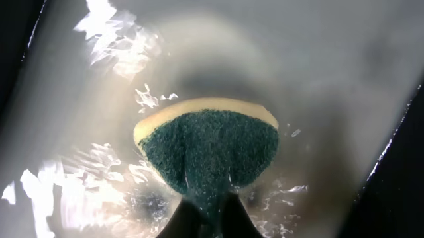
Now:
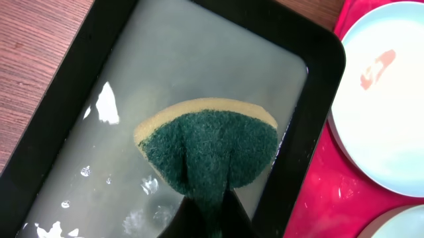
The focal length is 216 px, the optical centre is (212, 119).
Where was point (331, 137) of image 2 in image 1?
out of view
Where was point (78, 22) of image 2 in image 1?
out of view
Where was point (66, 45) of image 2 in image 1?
out of view
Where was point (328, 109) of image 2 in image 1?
out of view
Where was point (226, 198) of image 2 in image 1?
on the gripper
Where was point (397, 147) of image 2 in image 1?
out of view
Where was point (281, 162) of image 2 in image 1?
[383, 190]
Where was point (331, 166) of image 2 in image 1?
out of view
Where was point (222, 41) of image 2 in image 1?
out of view
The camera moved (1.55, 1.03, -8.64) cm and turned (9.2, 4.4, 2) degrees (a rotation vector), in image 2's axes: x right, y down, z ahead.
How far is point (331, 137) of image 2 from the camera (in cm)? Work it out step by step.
Match in image 1: out of view, so can't triangulate
Depth ≈ 20.7 cm
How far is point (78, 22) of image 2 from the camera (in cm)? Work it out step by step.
Match in image 1: out of view, so can't triangulate
Depth ≈ 18.1 cm
